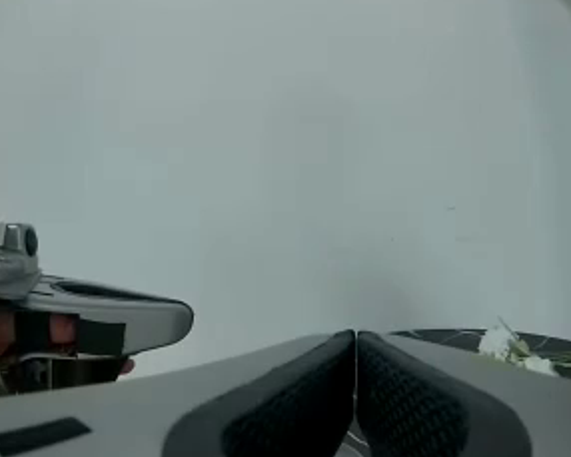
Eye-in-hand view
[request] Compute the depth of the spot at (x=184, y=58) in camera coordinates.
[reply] Close to 73.2cm.
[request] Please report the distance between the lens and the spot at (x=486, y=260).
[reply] Looks like 62.0cm.
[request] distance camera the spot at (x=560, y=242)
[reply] It's about 57.0cm away.
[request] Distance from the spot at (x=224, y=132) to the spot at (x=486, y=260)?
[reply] Estimated: 70.9cm.
